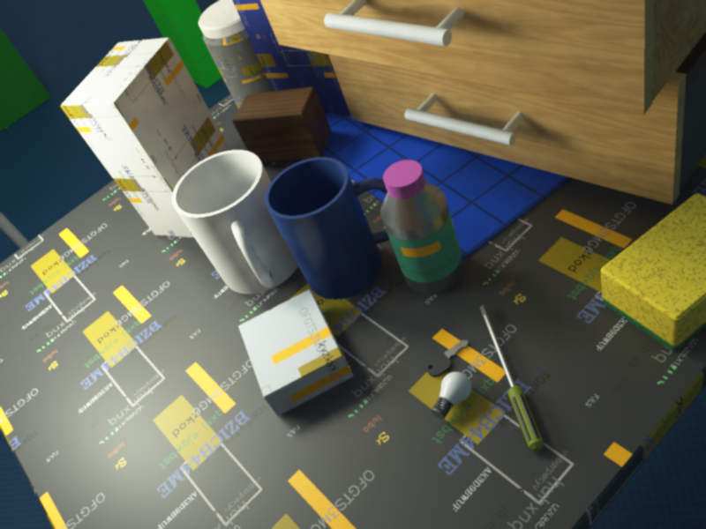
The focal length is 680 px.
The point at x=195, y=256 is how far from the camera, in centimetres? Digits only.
71.0
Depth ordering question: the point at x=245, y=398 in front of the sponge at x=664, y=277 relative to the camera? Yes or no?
no
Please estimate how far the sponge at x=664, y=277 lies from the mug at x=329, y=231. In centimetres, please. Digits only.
25.0
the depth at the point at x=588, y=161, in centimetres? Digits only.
57.8
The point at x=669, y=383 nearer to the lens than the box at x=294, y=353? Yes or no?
yes
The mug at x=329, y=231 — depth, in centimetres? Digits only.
55.0
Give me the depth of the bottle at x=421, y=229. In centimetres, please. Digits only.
52.3
